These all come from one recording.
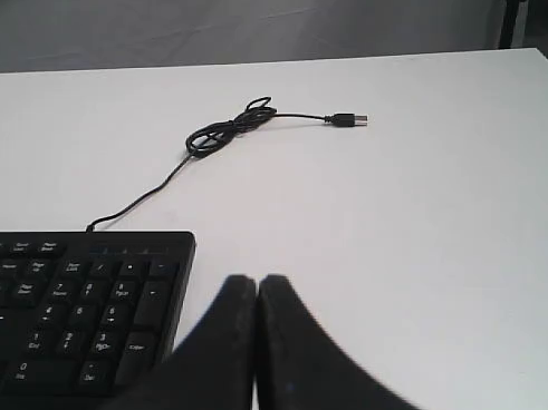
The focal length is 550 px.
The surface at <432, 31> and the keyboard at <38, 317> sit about 101cm from each other.
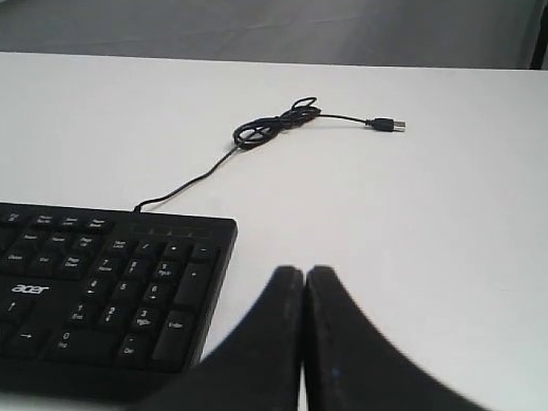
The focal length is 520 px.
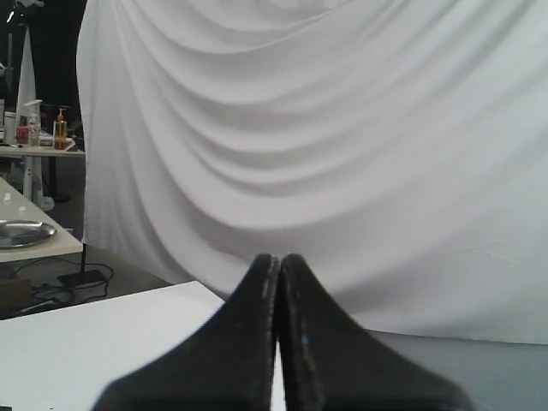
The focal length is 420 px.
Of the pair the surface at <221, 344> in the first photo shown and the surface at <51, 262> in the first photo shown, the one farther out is the surface at <51, 262> in the first photo shown.
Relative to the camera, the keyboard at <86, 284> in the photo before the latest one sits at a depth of 32cm.
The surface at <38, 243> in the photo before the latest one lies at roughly 35cm from the camera.
